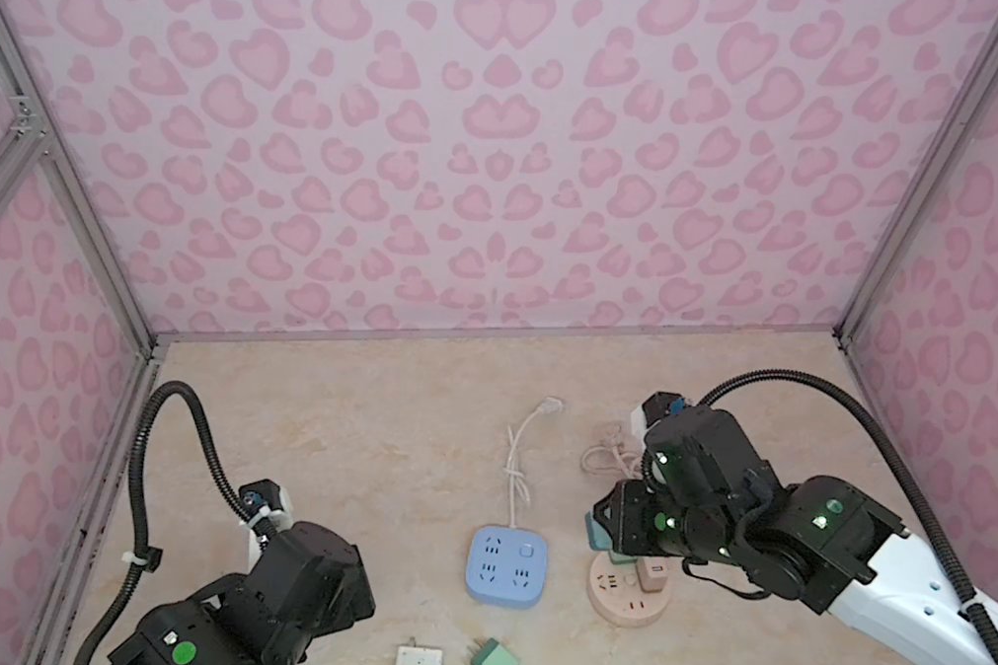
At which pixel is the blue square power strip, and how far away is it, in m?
(509, 565), 0.935 m
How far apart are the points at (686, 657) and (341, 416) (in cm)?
58.8
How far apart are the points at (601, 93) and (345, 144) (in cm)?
34.7
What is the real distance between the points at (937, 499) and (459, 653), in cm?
72.9
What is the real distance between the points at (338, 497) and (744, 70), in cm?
77.7
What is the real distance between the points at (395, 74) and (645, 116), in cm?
33.4
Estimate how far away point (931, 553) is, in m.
0.480
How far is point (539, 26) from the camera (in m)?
0.900
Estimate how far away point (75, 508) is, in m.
1.080
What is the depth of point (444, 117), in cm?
98.2
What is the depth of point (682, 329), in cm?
125.2
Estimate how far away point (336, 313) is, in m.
1.235
